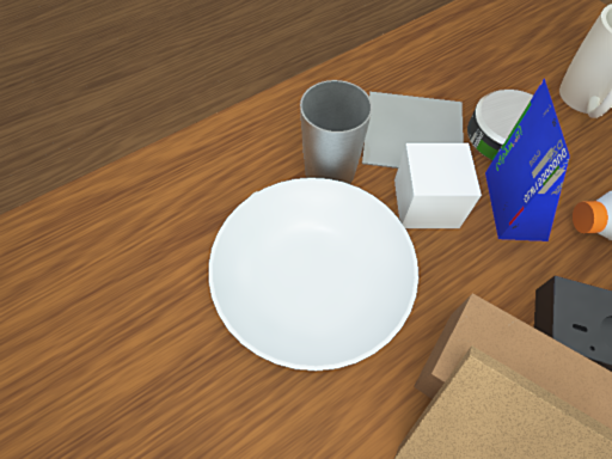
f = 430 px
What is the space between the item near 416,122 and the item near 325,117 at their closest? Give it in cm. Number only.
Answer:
1
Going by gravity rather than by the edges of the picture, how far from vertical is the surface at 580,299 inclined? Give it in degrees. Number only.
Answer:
90
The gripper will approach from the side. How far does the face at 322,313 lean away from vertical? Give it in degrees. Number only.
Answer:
90
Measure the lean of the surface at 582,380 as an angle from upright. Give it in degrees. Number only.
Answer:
90
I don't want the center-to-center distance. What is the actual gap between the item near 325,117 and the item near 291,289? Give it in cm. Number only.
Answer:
1
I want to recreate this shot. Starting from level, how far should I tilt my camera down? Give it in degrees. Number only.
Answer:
61
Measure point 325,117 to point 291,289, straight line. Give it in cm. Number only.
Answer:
17
